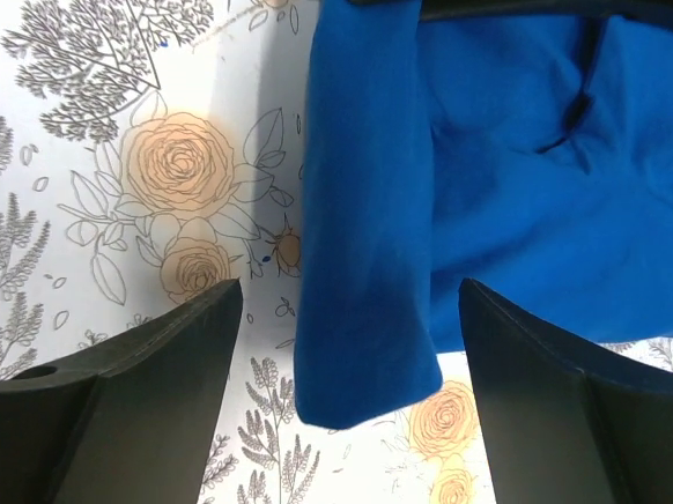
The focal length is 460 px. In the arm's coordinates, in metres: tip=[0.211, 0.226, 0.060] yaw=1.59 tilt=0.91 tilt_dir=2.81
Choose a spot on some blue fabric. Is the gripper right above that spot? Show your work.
Blue fabric: pixel (397, 163)
Where the gripper would land: (348, 290)
Error right in the picture ≈ 0.009 m
Error up in the picture ≈ 0.041 m
Picture right, in the arm's axes = (cos(yaw), sin(yaw)) = (cos(1.59), sin(1.59)) = (-0.019, 1.000)
Picture up, in the arm's axes = (-sin(yaw), cos(yaw)) = (-1.000, -0.019)
Move = error right × picture right + error up × picture up = 0.009 × (-0.019, 1.000) + 0.041 × (-1.000, -0.019) = (-0.041, 0.008) m
Target = tip + move = (0.211, 0.226) + (-0.041, 0.008) = (0.170, 0.234) m
Length of the move = √((-0.041)² + 0.008²) = 0.042 m
Lined up (within 0.02 m)? 0.042 ≥ 0.02, so no
